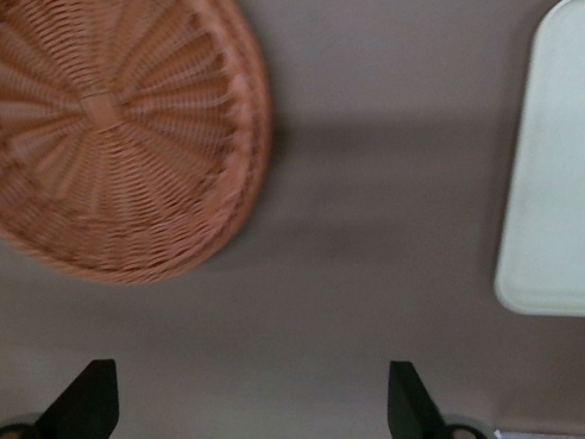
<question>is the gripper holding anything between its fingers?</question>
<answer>No, it's empty</answer>
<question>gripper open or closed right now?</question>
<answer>Open</answer>
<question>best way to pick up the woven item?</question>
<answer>Grip the rim gently</answer>
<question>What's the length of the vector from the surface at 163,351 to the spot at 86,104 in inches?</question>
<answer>10.7</answer>
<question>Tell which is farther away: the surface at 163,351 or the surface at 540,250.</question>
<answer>surface at 163,351</answer>
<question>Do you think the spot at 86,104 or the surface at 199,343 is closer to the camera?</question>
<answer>spot at 86,104</answer>
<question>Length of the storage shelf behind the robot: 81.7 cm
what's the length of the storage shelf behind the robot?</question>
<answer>The storage shelf behind the robot is 81.7 cm long.</answer>
